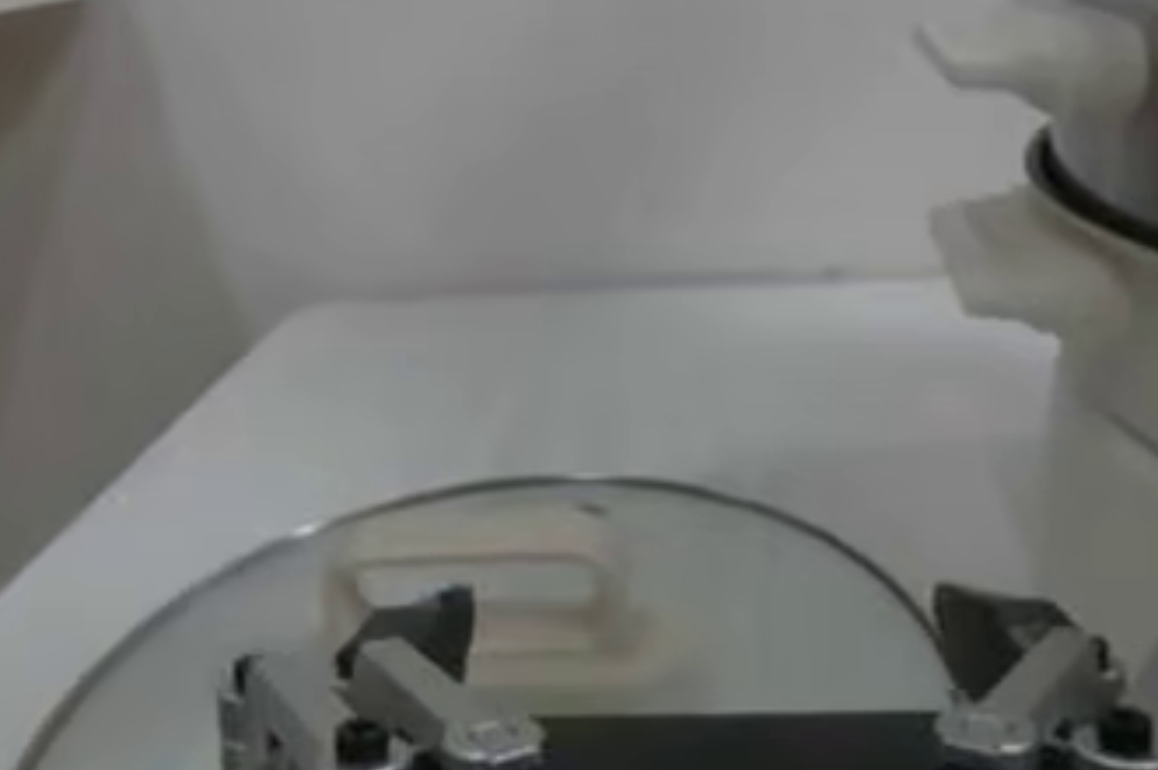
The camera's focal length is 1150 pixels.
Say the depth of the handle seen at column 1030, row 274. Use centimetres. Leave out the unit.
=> 30.6
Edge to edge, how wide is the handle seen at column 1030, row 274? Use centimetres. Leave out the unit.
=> 3.4
